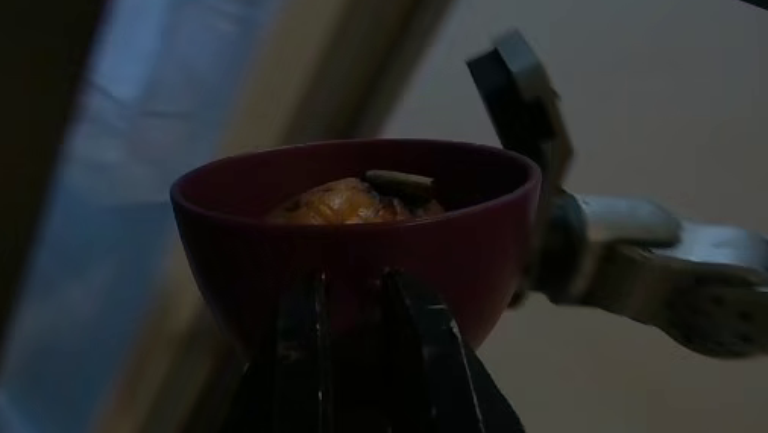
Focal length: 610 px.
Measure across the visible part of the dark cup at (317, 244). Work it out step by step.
Actual span ≈ 7.7 cm
Edge pixels: (186, 246), (529, 242)
Span in pixels = √((529 − 186)² + (246 − 242)²) = 343 px
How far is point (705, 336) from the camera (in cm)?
29.9
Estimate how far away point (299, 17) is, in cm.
30.9
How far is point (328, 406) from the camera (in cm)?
7.3
